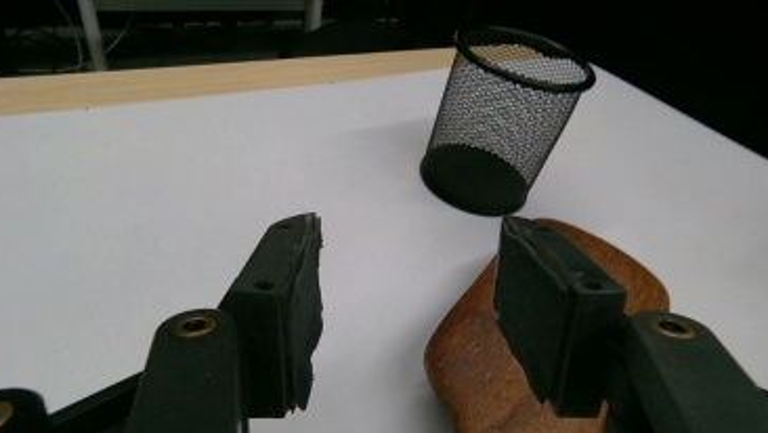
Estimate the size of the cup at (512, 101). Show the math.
True size ≈ 12.4 cm
Edges: (483, 213), (531, 35)
Size in the image = √((531 - 483)² + (213 - 35)²) = 184 px
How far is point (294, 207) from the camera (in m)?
0.287
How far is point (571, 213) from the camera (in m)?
0.344
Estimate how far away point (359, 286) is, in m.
0.251
